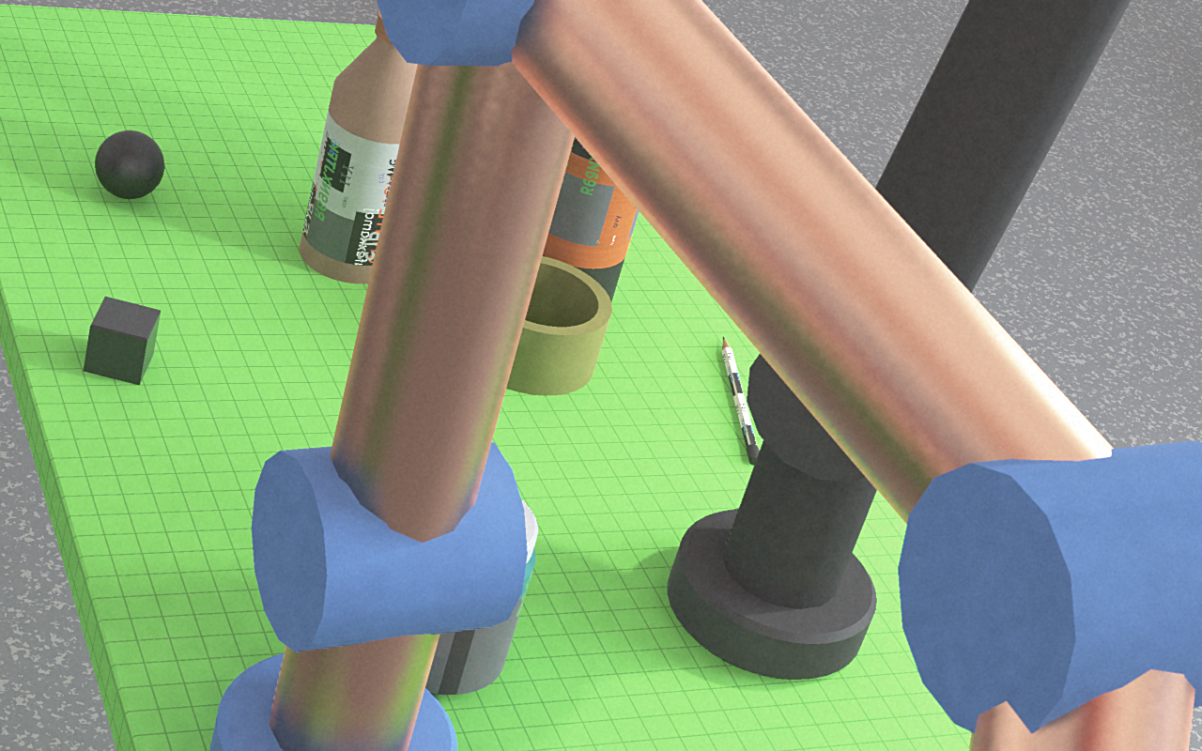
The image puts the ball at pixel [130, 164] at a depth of 5.0ft.
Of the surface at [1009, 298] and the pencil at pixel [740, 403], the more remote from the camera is the surface at [1009, 298].
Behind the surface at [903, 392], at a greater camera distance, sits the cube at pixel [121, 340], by 1.9ft.
